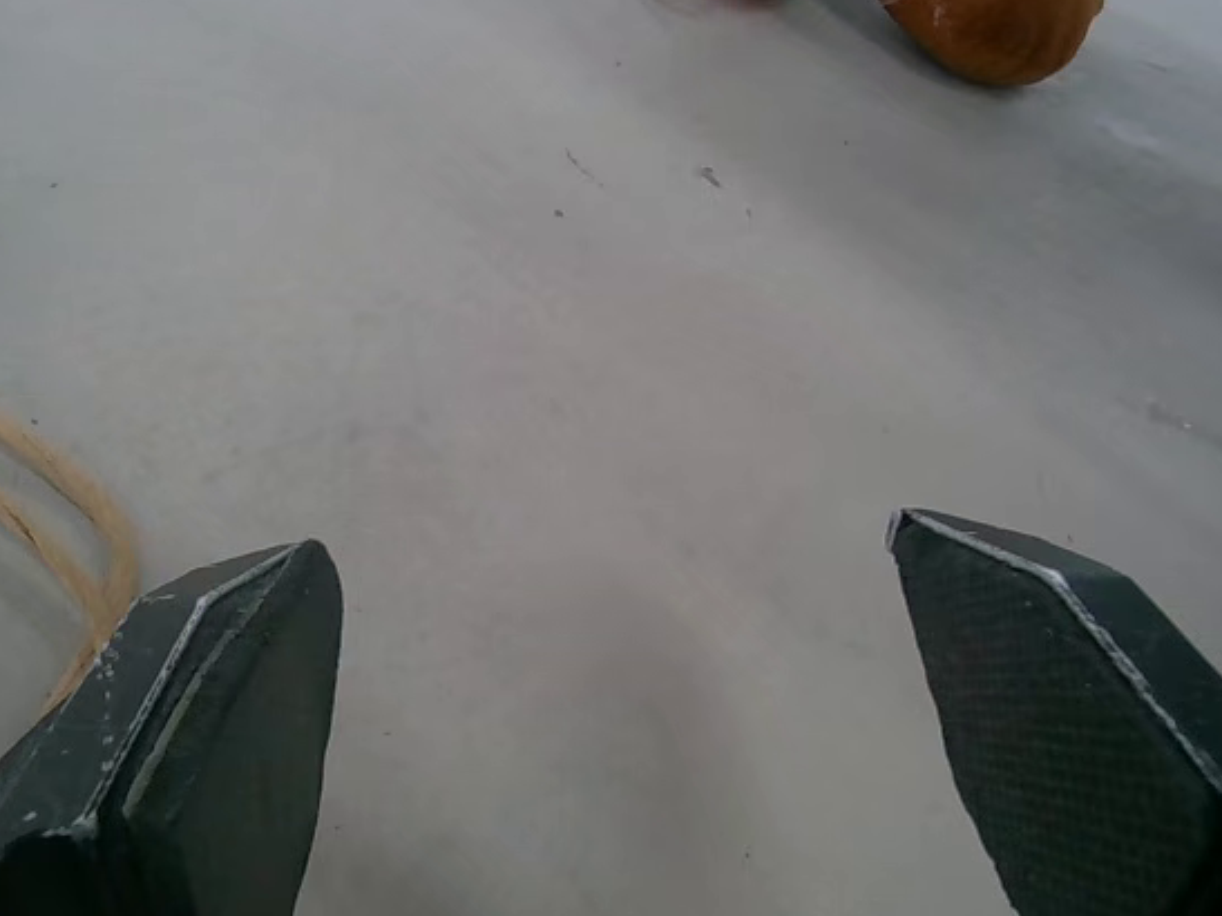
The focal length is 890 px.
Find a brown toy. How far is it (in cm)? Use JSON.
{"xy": [986, 16], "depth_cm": 28.3}
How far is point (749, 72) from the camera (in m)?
0.265
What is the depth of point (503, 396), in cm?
15.9
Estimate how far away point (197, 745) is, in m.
0.062
